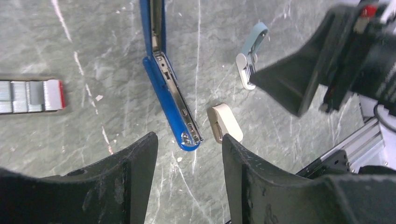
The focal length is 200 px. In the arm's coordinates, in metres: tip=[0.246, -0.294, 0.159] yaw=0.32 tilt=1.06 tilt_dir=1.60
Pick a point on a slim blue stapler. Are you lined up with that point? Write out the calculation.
Slim blue stapler: at (168, 89)
Where the gripper would land if lowered straight down: (145, 134)
Error right in the picture ≈ 0.025 m
Error up in the picture ≈ 0.062 m
Picture right, in the arm's axes = (cos(yaw), sin(yaw)) = (cos(0.32), sin(0.32)) = (0.949, 0.315)
Picture up, in the arm's axes = (-sin(yaw), cos(yaw)) = (-0.315, 0.949)
Move = error right * picture right + error up * picture up = 0.025 * (0.949, 0.315) + 0.062 * (-0.315, 0.949) = (0.004, 0.067) m
Goal = tip + move = (0.246, -0.294) + (0.004, 0.067) = (0.250, -0.227) m
Length of the move = sqrt(0.004^2 + 0.067^2) = 0.067 m
Lined up (within 0.02 m)? 0.067 >= 0.02, so no
